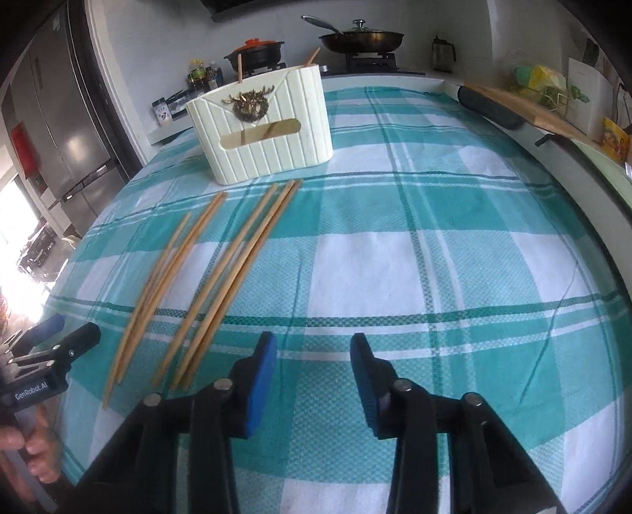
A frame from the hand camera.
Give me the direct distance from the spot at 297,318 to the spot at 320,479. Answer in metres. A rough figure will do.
~0.10 m.

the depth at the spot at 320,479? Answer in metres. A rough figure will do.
~0.09 m.

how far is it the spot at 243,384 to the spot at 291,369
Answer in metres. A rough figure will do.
~0.06 m.

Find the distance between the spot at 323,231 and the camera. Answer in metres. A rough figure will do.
~0.20 m.

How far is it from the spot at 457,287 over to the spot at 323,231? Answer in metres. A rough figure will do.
~0.11 m.

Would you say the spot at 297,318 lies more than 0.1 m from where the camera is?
Yes.

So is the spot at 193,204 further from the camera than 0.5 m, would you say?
No.

